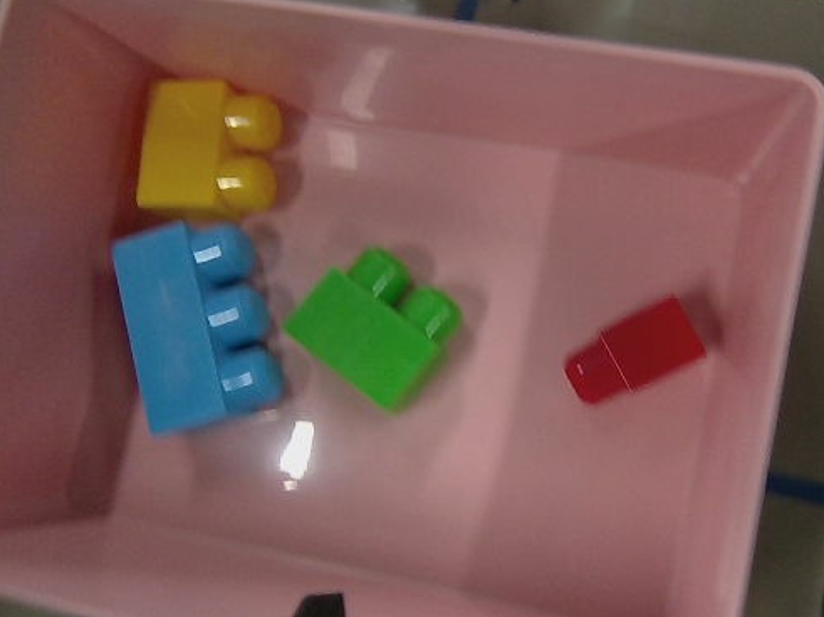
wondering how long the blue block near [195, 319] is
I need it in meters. 0.096 meters.
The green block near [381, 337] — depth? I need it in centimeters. 37.2 centimeters.
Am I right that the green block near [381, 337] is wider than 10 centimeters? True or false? False.
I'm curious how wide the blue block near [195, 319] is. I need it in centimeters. 6.4 centimeters.
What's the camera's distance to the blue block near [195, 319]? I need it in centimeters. 37.0 centimeters.
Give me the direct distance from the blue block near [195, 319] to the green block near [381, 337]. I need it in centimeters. 8.8 centimeters.
